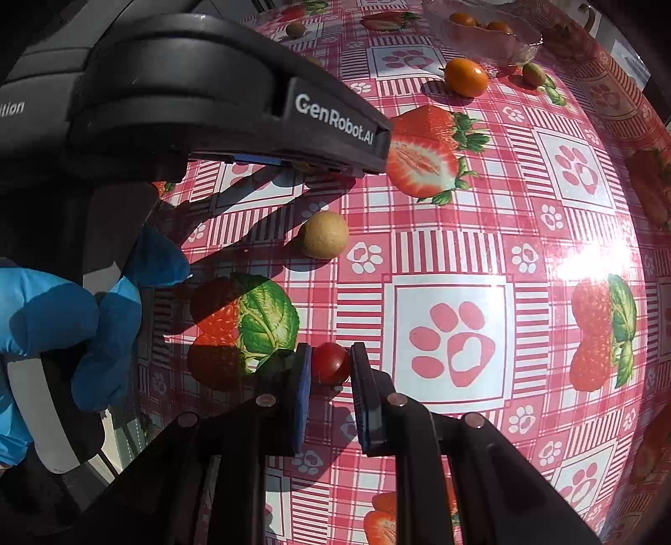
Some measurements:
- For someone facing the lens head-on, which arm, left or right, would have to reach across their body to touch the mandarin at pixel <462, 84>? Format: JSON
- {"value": "right"}
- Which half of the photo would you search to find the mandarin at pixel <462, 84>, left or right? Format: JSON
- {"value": "right"}
